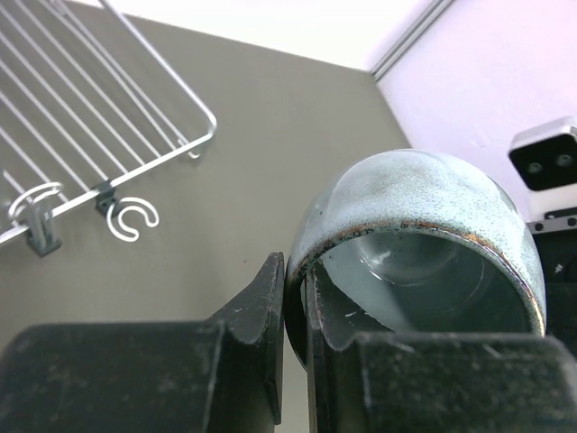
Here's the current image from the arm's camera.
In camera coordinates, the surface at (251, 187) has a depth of 21.4 in.
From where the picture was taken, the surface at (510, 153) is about 9.9 in away.
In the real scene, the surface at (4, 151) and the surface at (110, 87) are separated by 6.7 in, point to point.
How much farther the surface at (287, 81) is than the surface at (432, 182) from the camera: 24.3 in.
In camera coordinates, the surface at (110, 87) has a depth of 19.3 in.
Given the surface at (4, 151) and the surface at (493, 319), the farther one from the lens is the surface at (4, 151).
